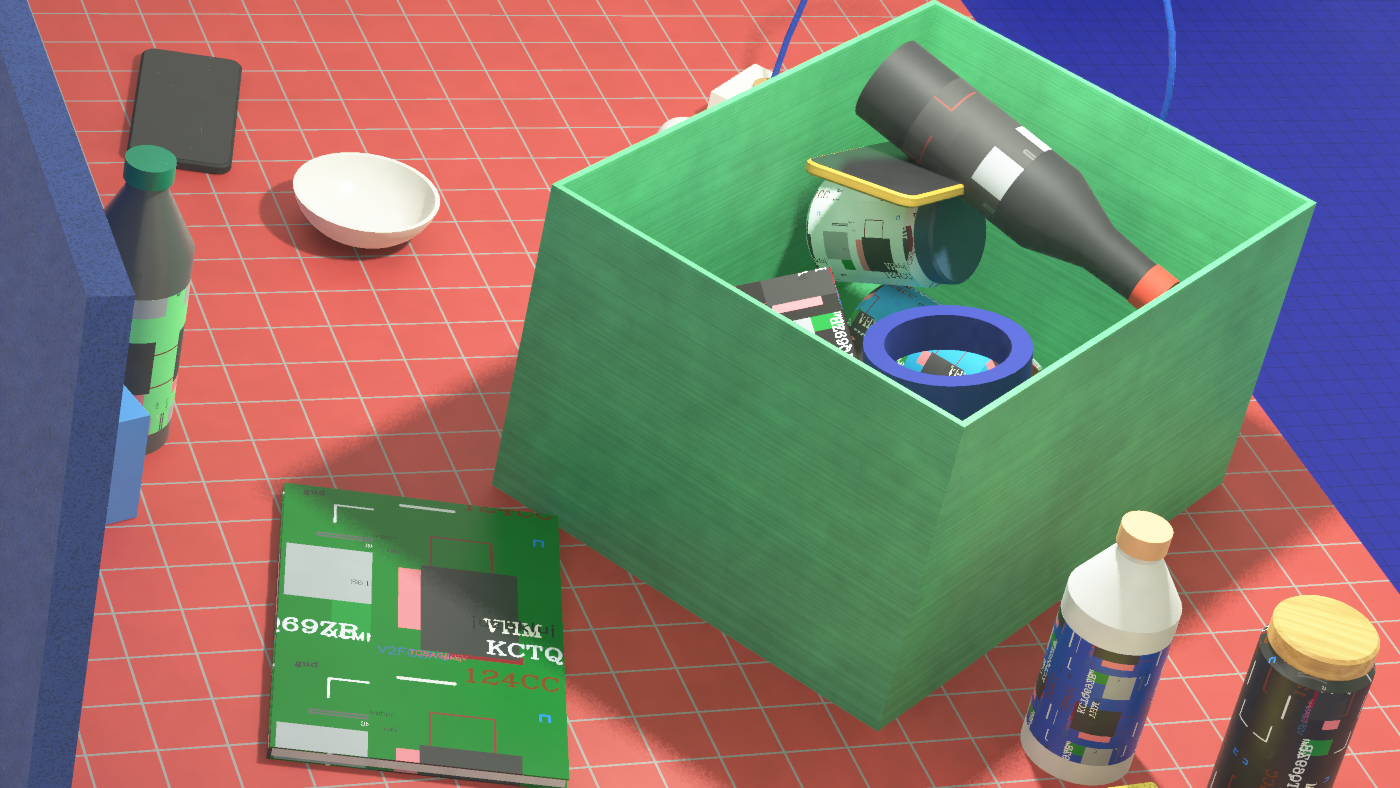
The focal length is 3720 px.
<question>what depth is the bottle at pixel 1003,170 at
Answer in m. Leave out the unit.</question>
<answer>2.33</answer>
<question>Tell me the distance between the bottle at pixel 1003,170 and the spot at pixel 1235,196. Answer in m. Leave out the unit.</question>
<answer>0.16</answer>
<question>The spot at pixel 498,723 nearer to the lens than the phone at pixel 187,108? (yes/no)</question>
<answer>Yes</answer>
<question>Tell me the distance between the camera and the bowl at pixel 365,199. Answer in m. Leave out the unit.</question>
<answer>2.53</answer>
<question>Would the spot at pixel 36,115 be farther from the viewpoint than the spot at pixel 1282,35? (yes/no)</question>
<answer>No</answer>
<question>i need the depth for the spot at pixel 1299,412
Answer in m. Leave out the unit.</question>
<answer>4.26</answer>
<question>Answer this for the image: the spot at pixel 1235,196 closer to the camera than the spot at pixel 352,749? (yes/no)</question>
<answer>No</answer>
